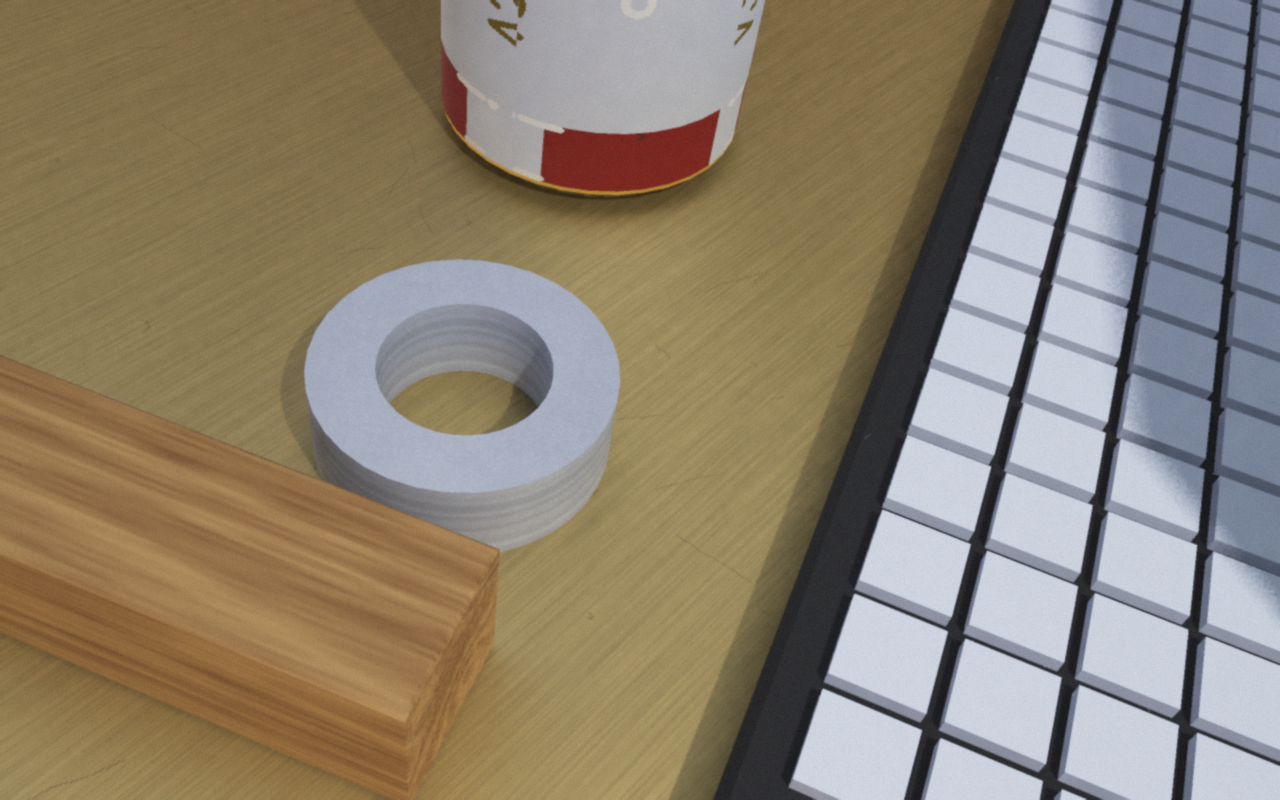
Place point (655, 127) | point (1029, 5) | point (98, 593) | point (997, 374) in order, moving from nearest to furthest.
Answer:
point (98, 593) < point (997, 374) < point (655, 127) < point (1029, 5)

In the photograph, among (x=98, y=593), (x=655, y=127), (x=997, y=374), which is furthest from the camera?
(x=655, y=127)

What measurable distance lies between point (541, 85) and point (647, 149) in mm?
28

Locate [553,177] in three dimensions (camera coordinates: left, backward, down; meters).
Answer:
(0.020, -0.274, -0.051)

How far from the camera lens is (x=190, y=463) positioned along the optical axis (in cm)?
18.3

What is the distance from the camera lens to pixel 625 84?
254 mm

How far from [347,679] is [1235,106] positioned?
0.883 ft

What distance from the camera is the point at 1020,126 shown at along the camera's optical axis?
0.29 m

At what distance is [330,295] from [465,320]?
37 mm

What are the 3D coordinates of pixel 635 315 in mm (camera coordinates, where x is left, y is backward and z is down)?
(1, -258, -18)

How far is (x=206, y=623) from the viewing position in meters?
0.17

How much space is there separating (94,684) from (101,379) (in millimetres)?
65

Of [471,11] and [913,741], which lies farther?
[471,11]

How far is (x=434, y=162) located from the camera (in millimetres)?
283

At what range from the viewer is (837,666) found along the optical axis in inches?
7.45

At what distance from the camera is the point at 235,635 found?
6.51 inches

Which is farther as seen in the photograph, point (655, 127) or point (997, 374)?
point (655, 127)

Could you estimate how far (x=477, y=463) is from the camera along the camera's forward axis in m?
0.20

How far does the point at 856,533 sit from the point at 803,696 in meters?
0.03

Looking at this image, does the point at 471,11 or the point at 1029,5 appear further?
the point at 1029,5

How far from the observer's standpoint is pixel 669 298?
0.863 feet

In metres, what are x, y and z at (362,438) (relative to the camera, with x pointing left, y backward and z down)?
(0.047, -0.204, 0.007)

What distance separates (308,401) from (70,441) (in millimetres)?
39
